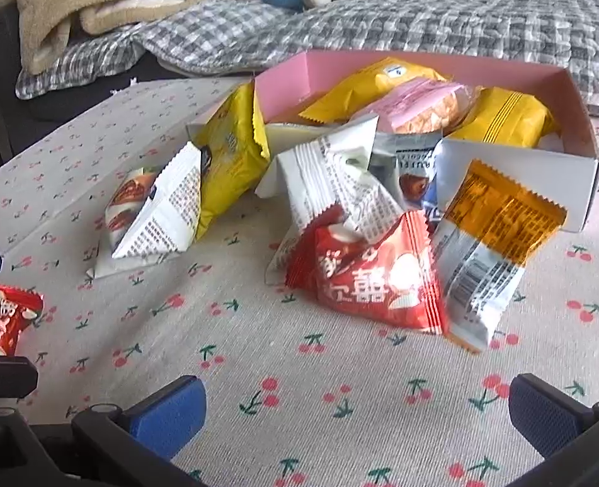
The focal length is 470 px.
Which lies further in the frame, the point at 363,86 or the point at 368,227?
the point at 363,86

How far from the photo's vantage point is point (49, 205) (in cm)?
35.7

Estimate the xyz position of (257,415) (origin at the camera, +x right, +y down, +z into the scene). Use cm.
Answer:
(-1.7, 6.3, 16.6)

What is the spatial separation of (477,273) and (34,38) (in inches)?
33.58

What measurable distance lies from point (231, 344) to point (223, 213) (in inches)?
4.67

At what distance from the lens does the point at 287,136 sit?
270 mm

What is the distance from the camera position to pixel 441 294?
188 mm

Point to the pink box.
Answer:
[571, 91]

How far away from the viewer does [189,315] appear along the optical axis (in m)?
0.216

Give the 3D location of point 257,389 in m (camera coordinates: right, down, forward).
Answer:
(-0.017, 0.056, 0.177)

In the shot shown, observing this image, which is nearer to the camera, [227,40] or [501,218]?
[501,218]

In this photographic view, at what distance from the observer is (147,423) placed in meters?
0.096

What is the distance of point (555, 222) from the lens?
17.0cm

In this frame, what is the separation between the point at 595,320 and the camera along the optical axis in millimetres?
175

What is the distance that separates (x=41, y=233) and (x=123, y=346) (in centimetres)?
17.2

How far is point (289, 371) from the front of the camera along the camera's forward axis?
18.2 cm

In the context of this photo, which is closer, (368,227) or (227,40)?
(368,227)
